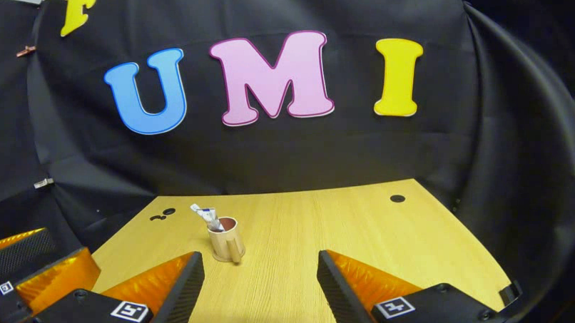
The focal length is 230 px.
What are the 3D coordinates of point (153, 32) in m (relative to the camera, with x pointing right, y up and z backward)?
(-0.423, 0.483, -0.545)

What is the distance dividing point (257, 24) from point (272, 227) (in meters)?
0.707

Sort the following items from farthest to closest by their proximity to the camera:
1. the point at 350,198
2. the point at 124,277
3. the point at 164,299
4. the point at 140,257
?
the point at 350,198 → the point at 140,257 → the point at 124,277 → the point at 164,299

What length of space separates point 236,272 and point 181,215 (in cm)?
39.7

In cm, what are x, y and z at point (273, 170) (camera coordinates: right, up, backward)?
(-4.9, -3.5, -82.2)

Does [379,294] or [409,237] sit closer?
[379,294]

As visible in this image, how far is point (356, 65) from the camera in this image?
2.136 feet

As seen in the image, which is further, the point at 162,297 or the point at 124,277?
the point at 124,277

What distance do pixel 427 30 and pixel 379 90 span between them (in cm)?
34.9

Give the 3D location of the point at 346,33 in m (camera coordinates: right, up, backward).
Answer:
(0.200, 0.448, -0.602)

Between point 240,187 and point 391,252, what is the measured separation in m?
0.596

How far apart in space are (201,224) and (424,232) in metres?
0.700

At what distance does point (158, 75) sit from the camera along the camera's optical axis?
617mm

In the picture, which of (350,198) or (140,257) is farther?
(350,198)

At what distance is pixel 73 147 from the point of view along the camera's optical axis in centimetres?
64.9

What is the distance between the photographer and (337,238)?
1.952ft

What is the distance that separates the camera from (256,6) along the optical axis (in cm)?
54.7

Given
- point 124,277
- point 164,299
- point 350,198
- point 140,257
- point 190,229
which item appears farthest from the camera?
point 350,198

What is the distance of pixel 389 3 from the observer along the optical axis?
0.541 m

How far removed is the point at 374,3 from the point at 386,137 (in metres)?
0.534

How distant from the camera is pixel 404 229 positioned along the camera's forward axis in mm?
579

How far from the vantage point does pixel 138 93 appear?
25.13 inches

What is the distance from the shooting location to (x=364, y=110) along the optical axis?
721 mm
